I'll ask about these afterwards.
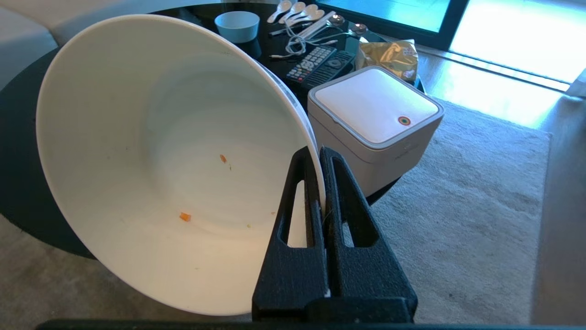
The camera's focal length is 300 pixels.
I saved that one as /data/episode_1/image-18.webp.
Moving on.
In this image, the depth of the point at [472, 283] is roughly 80.5 cm.
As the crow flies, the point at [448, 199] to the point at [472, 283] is 28.6 cm.
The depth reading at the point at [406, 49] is 66.0 cm.
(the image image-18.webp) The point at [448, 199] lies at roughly 99.9 cm from the camera.
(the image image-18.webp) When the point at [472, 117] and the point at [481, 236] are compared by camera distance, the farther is the point at [472, 117].
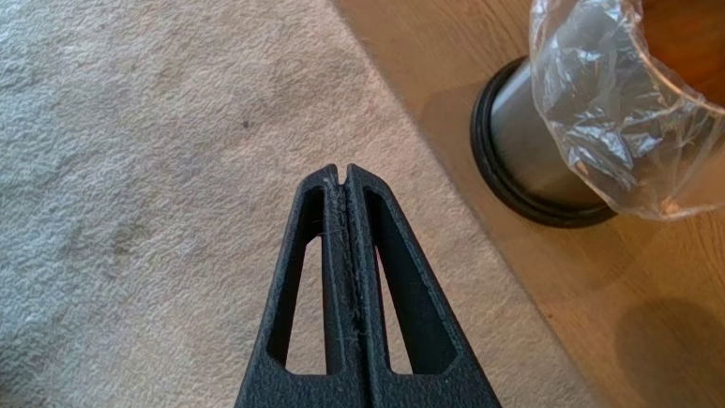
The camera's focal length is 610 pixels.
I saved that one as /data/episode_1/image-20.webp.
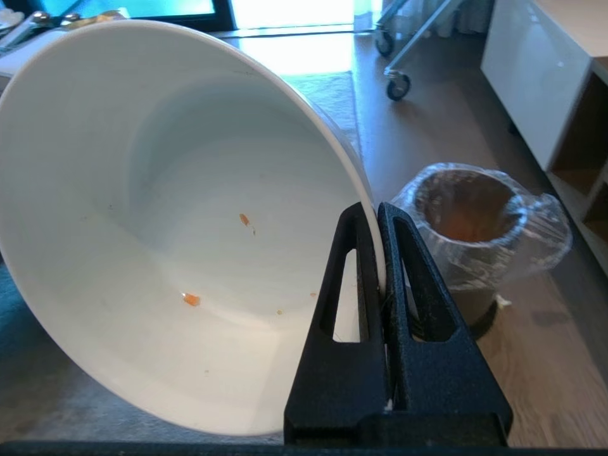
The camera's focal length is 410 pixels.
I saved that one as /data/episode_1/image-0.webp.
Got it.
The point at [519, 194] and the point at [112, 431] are 84.8 cm apart.
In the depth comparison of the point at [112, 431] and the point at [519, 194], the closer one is the point at [519, 194].
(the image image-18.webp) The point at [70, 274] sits 79.9 cm from the camera.
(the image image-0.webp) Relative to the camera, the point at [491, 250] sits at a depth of 60.3 cm.
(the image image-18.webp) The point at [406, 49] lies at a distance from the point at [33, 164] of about 74.9 cm.
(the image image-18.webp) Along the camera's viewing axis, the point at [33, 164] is 48.1 cm out.
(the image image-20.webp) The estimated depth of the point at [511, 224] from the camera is 77.8 cm.
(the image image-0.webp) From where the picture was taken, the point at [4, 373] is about 88.3 cm away.
